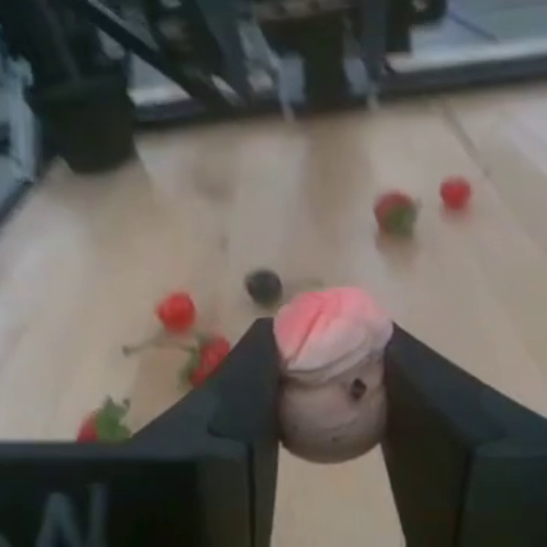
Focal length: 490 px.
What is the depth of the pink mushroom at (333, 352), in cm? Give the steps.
Physical size ≈ 3.2 cm
Opposite edges: (333, 287), (333, 461)
Size in pixels = 461 - 287 = 174 px
Distance = focal length * physical size / size in pixels = 490 * 3.2 / 174 = 9.0 cm
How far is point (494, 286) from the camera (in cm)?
33.2
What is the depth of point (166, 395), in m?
0.292
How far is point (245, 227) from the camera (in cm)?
43.6
